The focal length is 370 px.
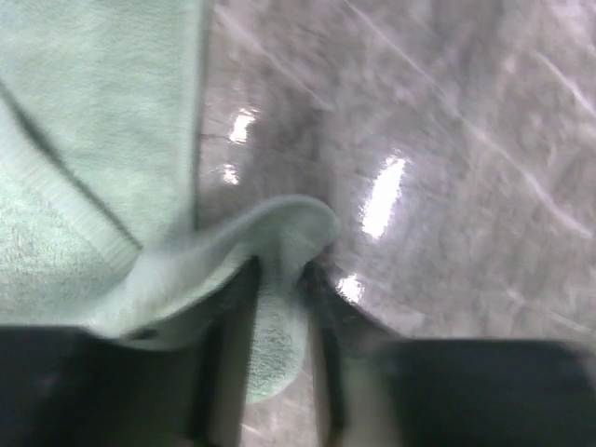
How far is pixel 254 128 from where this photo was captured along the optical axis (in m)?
0.134

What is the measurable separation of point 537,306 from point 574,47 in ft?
0.335

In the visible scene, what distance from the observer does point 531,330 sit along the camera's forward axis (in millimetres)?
161

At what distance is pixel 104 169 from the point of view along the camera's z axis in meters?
0.140

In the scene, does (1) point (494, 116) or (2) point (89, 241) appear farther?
(2) point (89, 241)

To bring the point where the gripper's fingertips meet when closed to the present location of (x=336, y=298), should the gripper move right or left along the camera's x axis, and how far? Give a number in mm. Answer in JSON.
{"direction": "right", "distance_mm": 17}

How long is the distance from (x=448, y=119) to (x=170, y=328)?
11.4 centimetres

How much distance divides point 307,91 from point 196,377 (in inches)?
3.97

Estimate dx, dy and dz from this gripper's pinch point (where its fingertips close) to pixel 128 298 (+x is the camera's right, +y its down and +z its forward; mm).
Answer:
(-65, 13, 4)

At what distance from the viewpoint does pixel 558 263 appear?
5.85 inches

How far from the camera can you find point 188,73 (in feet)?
0.418

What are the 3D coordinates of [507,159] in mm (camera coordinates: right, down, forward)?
(78, -25, 135)

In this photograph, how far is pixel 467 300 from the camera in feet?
0.513

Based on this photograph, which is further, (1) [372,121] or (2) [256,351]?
(2) [256,351]

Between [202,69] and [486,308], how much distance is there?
0.493 feet

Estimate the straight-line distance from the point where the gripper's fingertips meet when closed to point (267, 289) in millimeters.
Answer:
11

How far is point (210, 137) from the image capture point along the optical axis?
135mm

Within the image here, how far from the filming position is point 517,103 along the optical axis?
0.127 m

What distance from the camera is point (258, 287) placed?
0.146m

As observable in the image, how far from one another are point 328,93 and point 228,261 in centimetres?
7.6

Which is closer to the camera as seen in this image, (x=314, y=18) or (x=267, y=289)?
(x=314, y=18)

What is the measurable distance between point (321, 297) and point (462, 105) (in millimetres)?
85

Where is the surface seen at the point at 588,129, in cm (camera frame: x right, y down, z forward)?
(10.5, -3.5, 13.0)

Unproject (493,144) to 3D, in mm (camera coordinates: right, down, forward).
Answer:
(72, -30, 133)

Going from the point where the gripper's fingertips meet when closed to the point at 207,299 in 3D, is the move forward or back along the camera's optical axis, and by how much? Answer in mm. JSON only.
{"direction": "back", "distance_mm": 50}
